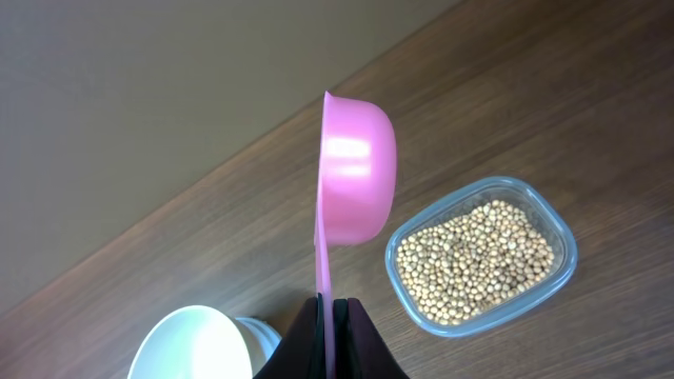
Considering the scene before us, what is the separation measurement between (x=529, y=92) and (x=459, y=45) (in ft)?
0.42

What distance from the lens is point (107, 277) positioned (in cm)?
60.3

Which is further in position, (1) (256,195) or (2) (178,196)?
(2) (178,196)

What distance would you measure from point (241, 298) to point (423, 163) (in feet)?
1.02

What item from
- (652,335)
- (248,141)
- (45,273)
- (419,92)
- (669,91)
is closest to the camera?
(652,335)

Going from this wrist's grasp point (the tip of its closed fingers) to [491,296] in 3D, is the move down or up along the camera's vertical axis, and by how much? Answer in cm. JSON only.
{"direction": "down", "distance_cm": 6.5}

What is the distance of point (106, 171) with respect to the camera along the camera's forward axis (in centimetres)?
51.3

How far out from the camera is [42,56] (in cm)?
36.0

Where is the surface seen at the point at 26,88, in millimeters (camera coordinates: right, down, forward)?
(-344, -112, 379)

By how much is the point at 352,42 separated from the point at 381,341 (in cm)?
50.4

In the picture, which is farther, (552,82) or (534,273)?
(552,82)

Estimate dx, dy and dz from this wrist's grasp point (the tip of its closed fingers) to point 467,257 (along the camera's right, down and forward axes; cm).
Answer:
(13.3, 3.3, 24.4)

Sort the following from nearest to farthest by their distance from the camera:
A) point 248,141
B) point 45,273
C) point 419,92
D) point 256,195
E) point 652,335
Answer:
1. point 652,335
2. point 419,92
3. point 256,195
4. point 248,141
5. point 45,273

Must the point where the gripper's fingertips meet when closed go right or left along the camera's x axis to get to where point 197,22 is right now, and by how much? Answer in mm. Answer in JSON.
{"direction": "left", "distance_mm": 159}

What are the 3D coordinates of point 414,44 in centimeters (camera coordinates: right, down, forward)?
(12.6, -22.5, 53.0)

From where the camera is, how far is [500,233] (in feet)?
1.15

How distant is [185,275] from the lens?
0.53 metres

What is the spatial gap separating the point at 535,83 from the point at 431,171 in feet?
0.56

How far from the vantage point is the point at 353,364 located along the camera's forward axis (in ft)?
0.20

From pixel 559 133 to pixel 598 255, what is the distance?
0.472ft

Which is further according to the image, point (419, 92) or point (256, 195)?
point (256, 195)

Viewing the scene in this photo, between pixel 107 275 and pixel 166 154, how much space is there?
0.861 feet

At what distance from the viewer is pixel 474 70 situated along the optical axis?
0.47m

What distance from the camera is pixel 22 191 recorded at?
480 mm

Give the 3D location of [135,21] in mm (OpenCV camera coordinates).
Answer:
(-216, -183, 369)

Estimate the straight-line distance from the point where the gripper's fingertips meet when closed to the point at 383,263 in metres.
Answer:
0.33

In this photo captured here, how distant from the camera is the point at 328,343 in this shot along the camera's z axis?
7.7cm
